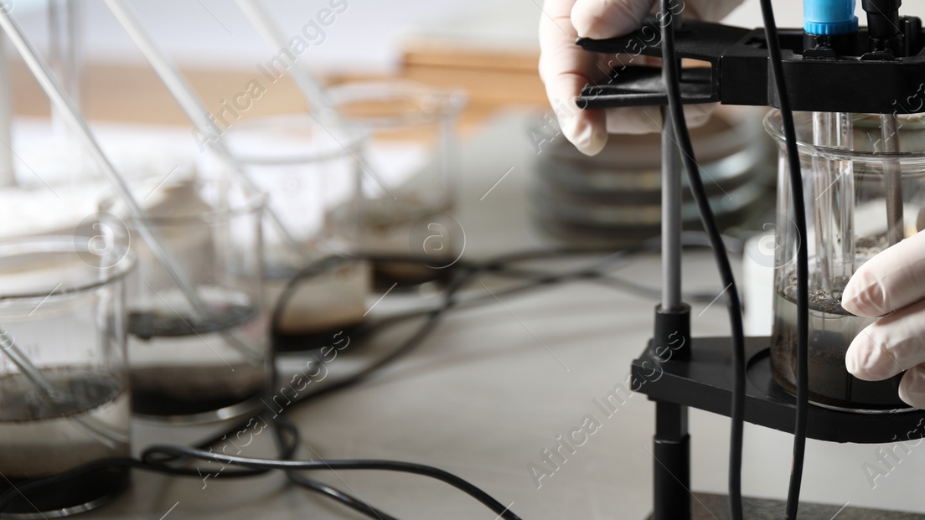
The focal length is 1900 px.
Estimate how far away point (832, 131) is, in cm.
59.8
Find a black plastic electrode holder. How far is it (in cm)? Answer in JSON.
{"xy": [808, 70], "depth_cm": 57.0}
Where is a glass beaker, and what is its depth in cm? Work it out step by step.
Pixel: (860, 229)
Edges: (793, 389), (911, 115)
Apparent size = sqrt((911 - 793)**2 + (389 - 115)**2) = 298 px
Physical size ~ 9.5 cm
Distance = focal length * physical size / apparent size = 1900 * 9.5 / 298 = 60.6 cm
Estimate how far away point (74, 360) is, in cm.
66.1
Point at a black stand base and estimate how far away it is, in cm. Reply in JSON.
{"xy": [776, 401], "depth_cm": 59.6}
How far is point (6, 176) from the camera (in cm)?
78.7
